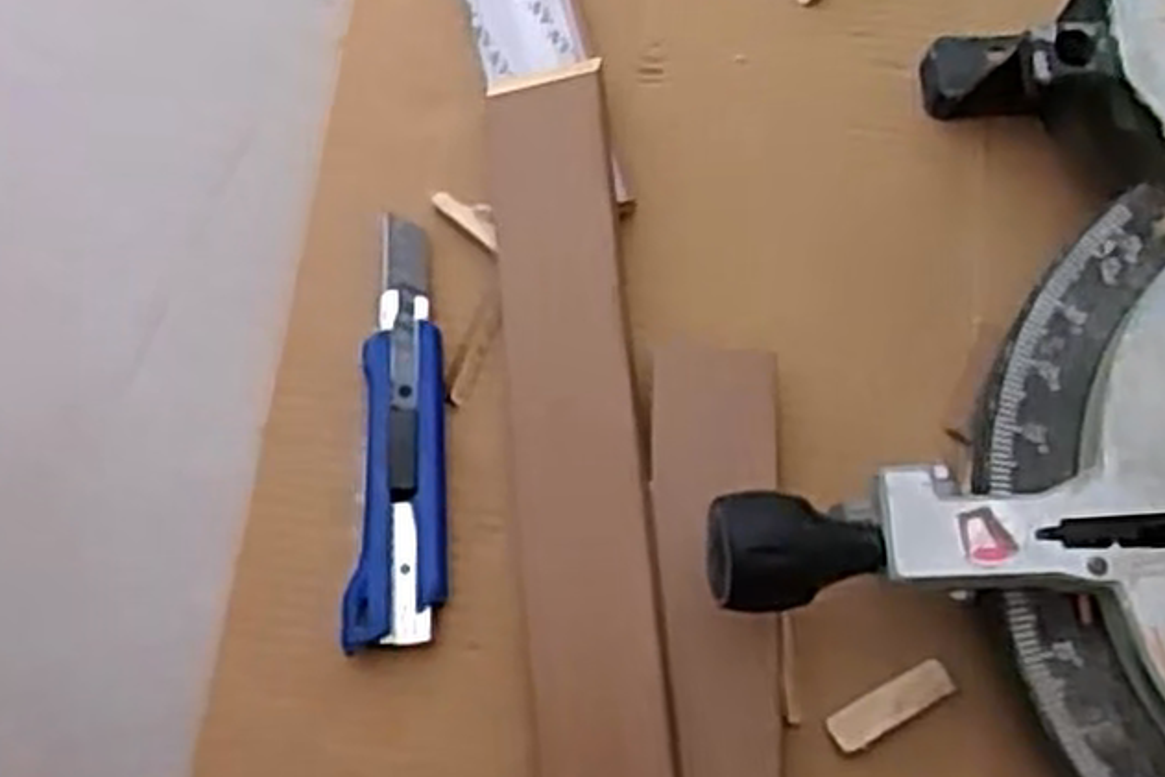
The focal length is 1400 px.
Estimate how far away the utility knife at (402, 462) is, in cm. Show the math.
Edges: (418, 226), (382, 651)
True size parallel to the image plane ≈ 16.9 cm
Size in pixels = sqrt((418 - 382)^2 + (651 - 226)^2) = 427 px
Distance from the camera = focal length * true size / size in pixels = 1400 * 16.9 / 427 = 55.4 cm
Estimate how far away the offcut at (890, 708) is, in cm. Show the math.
Edges: (831, 744), (947, 670)
True size parallel to the image plane ≈ 5.0 cm
Size in pixels = sqrt((947 - 831)^2 + (744 - 670)^2) = 138 px
Distance from the camera = focal length * true size / size in pixels = 1400 * 5.0 / 138 = 50.7 cm
